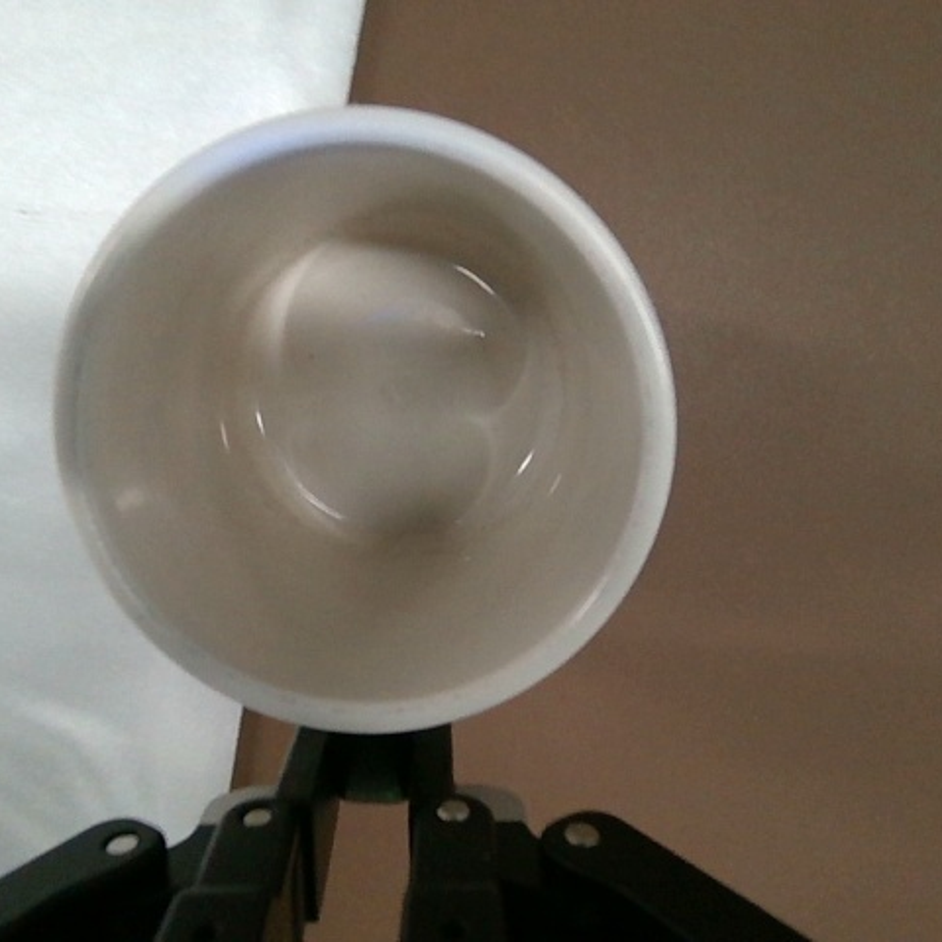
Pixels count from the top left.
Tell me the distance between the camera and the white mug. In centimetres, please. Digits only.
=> 19.3
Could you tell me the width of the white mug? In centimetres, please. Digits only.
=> 9.7
